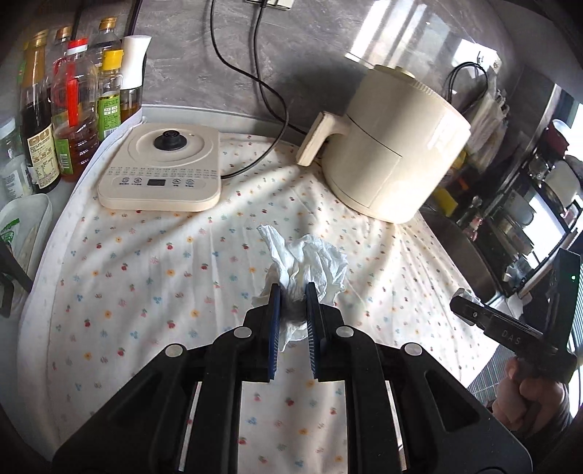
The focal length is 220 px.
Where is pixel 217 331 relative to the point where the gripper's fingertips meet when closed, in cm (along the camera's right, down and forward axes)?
(-6.6, 5.4, 5.1)

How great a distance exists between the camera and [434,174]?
1.074ft

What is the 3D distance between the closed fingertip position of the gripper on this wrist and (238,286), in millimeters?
108

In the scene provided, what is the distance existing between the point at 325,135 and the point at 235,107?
209 millimetres

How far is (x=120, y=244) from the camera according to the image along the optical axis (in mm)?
194

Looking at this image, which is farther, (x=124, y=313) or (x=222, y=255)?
(x=222, y=255)

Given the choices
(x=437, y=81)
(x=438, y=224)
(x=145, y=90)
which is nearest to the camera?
(x=145, y=90)

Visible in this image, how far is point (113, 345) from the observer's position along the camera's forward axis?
5.10 inches

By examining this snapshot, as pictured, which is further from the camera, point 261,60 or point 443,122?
point 261,60

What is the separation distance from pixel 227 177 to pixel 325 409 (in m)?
0.326

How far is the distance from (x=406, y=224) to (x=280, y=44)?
458 millimetres

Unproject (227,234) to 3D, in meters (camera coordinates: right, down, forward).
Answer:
(-0.077, 0.001, 0.262)

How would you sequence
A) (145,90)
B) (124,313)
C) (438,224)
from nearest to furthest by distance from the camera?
(124,313) → (145,90) → (438,224)

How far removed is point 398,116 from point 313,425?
0.389m

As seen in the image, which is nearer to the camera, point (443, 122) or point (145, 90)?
point (443, 122)

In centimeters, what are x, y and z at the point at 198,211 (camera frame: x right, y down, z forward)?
(-11.2, -2.7, 25.5)

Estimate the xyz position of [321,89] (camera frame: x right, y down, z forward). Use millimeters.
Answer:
(66, -317, 418)

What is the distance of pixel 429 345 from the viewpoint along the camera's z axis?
24.3cm

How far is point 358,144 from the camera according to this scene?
333 mm

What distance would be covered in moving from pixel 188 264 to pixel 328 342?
0.613 feet

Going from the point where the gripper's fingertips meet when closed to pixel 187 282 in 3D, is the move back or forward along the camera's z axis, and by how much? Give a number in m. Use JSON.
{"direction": "forward", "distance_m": 0.072}

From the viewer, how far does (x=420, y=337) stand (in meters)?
0.249

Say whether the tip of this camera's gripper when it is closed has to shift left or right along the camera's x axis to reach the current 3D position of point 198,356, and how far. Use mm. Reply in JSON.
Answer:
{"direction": "left", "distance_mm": 33}

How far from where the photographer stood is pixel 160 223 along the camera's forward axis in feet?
0.758

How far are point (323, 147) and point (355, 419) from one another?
19.04 inches

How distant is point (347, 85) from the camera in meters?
0.418

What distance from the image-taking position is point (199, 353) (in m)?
0.068
